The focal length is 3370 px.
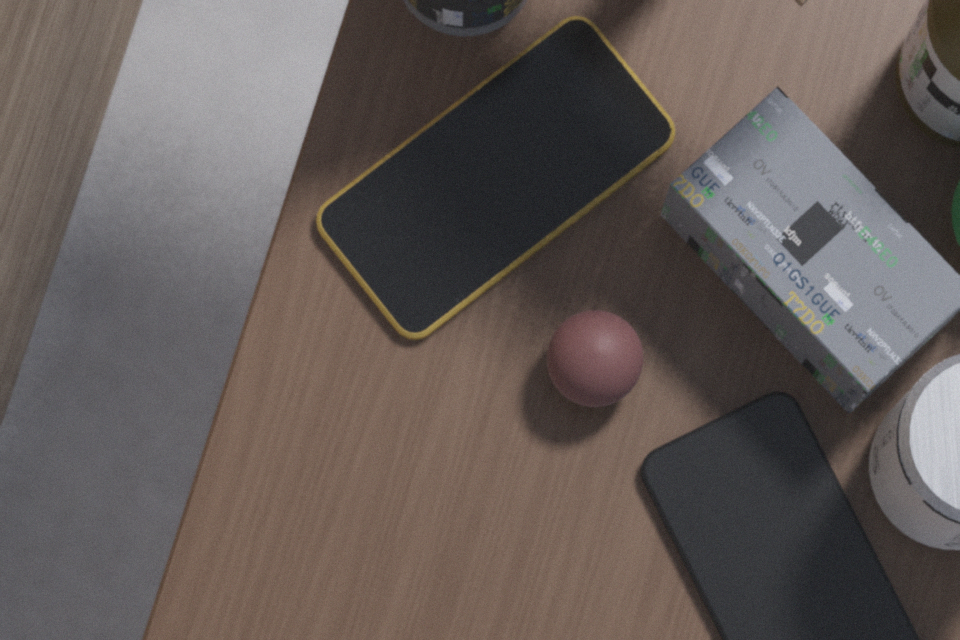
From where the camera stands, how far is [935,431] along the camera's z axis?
1.399 metres

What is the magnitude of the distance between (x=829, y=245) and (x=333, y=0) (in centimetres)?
105.3

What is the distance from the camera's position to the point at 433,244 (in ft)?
4.966

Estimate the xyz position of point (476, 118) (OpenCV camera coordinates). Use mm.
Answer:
(-2, -91, 1523)

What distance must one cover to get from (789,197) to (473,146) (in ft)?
0.504

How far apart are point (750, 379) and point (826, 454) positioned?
0.048 metres

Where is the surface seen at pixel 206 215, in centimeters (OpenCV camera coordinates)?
(-19.7, -7.5, 242.7)

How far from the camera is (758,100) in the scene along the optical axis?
5.032 ft

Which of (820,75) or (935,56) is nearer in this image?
(935,56)

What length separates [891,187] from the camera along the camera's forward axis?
152.8cm

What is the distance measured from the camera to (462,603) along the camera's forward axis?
149.6 cm

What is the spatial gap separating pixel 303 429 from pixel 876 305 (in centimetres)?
26.2

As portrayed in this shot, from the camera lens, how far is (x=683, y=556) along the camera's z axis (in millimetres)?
1493

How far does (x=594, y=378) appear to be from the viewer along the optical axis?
147.3cm

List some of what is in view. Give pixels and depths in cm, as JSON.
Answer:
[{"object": "ball", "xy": [595, 358], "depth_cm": 147.1}, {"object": "box", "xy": [813, 249], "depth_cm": 145.1}]

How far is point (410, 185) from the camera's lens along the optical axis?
4.980 ft

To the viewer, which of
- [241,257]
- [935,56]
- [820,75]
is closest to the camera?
[935,56]

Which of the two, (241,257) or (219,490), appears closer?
(219,490)
